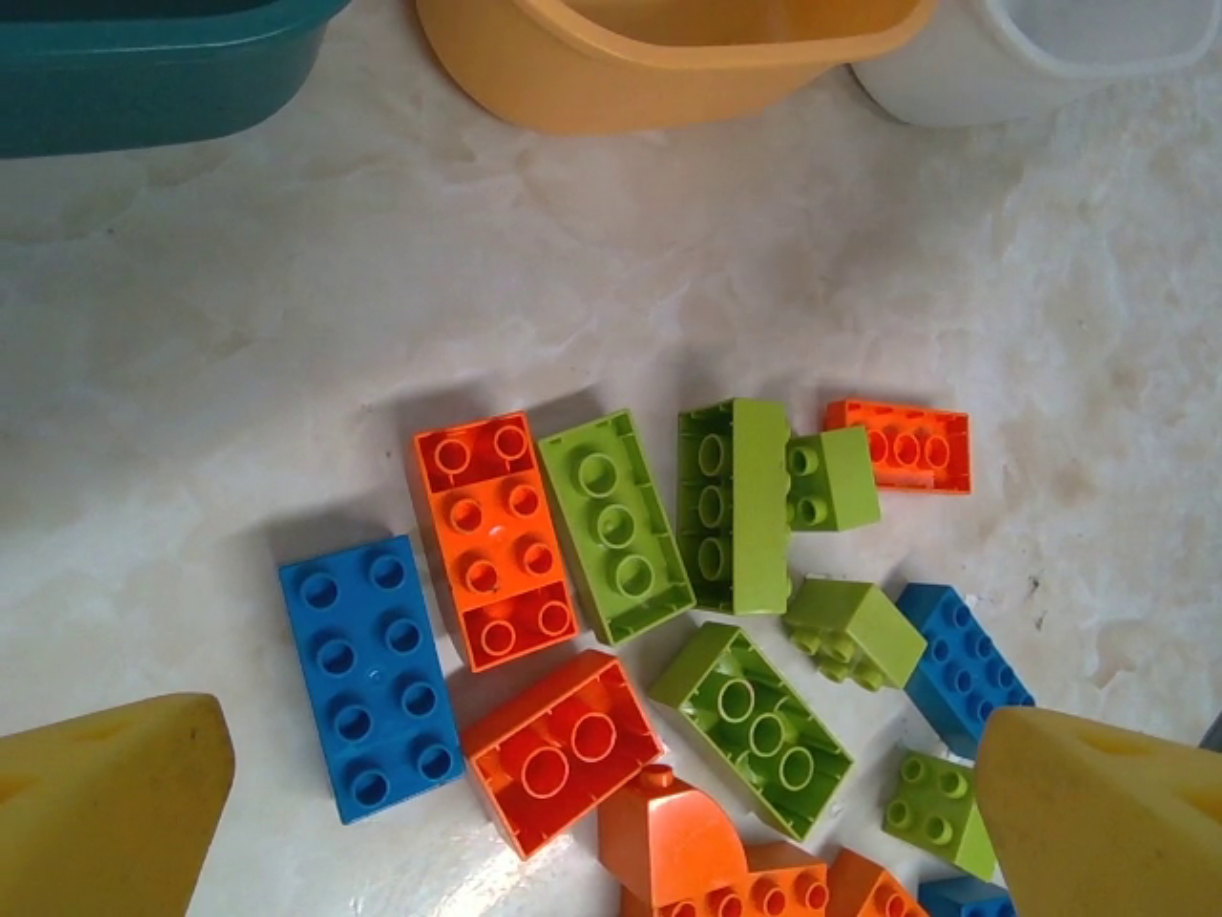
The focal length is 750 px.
Operator: Would the blue brick located at (358, 616) be narrow enough for fingers opened to 0.7 in?
Robot: no
Operator: is the blue brick located at (358, 616) left or right of the blue lego located at (961, 682) in this picture?
Robot: left
Operator: Is the small lime green plastic brick located at (846, 625) over 4 in wide?
Robot: no
Operator: Quick one: is the blue lego located at (961, 682) farther from the lens than the blue brick located at (358, 616), or closer?
Robot: farther
Operator: In this photo, with respect to the small lime green plastic brick located at (846, 625), does the blue brick located at (358, 616) appear left or right?
Robot: left
